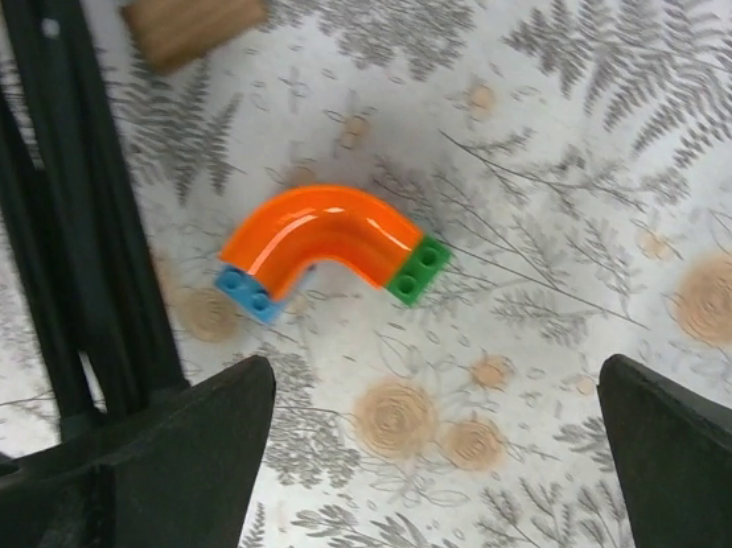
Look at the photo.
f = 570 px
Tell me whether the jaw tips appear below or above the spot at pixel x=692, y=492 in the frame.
above
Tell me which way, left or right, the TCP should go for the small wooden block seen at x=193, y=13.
left
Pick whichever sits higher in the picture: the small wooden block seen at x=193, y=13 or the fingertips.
the small wooden block seen at x=193, y=13
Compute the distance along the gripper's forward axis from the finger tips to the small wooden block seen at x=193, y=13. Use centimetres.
17.9 cm
